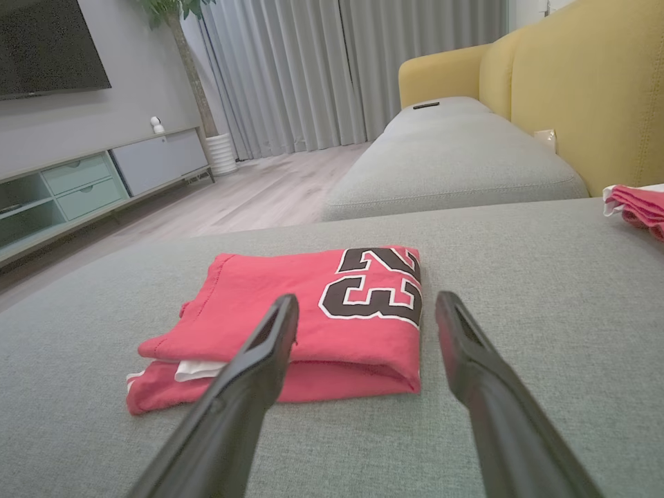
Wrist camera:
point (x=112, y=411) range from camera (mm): 253
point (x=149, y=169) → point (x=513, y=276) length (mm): 2823
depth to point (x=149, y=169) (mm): 2614
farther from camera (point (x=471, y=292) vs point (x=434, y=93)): point (x=434, y=93)
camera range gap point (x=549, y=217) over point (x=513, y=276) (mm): 94
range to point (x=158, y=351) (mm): 254
